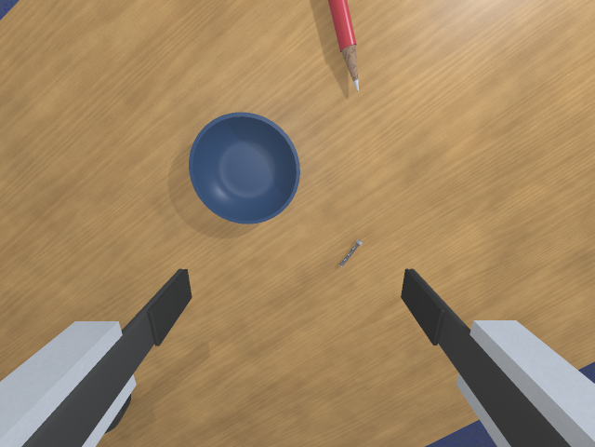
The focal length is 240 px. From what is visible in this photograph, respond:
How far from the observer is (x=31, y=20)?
16.7 cm

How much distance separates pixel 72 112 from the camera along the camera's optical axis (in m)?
0.187

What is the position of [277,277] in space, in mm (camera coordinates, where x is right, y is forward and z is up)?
(-20, 245, -54)

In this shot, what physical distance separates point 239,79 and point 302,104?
52 mm

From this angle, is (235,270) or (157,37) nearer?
(157,37)

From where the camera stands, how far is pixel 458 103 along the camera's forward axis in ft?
0.666

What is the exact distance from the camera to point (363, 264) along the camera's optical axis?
0.246 meters

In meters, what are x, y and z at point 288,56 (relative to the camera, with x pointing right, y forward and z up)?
(-0.007, 0.184, 0.127)

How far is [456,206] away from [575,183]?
0.383 feet

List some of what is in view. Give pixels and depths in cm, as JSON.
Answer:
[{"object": "bowl", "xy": [244, 168], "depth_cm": 20.4}, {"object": "bolt", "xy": [350, 252], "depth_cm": 23.6}]

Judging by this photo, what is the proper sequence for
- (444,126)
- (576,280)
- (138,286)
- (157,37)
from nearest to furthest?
(157,37) → (444,126) → (138,286) → (576,280)

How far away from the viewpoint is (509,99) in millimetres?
204

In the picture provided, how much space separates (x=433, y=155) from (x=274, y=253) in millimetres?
170

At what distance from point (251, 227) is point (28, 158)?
185 mm

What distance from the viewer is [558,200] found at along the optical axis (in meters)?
0.238

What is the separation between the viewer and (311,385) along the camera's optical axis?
0.296 meters

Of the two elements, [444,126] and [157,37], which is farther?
[444,126]

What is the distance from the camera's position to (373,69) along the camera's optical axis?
191 mm
